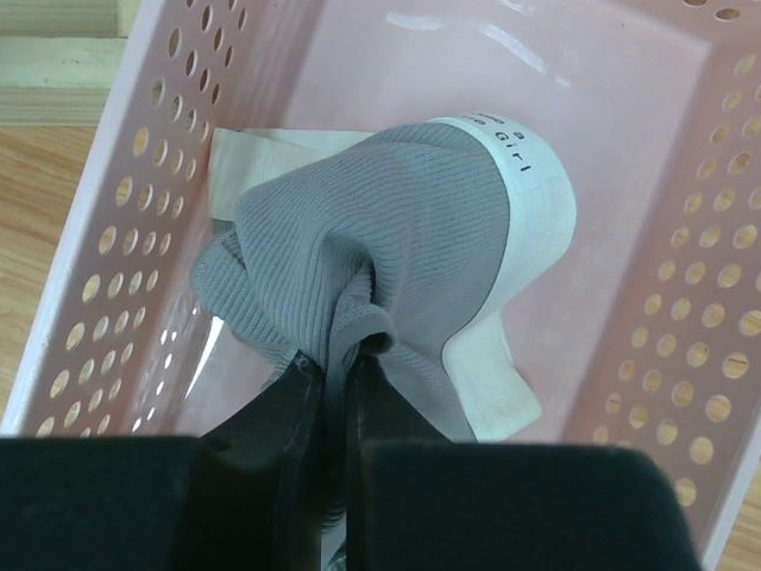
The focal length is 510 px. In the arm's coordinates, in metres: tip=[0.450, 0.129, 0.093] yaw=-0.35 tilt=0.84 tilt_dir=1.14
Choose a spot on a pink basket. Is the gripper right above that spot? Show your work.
Pink basket: at (695, 100)
Where the gripper would land: (335, 322)
Error right in the image ≈ 0.159 m
Error up in the image ≈ 0.098 m
Image right, in the arm's axes = (cos(yaw), sin(yaw)) = (cos(-0.35), sin(-0.35)) = (0.939, -0.343)
Image up, in the arm's axes = (-sin(yaw), cos(yaw)) = (0.343, 0.939)
Move = error right × image right + error up × image up = 0.159 × (0.939, -0.343) + 0.098 × (0.343, 0.939) = (0.183, 0.037) m
Goal = tip + move = (0.450, 0.129) + (0.183, 0.037) = (0.633, 0.166) m
Distance to move = √(0.183² + 0.037²) = 0.187 m
Lined up (within 0.02 m)? 0.187 ≥ 0.02, so no
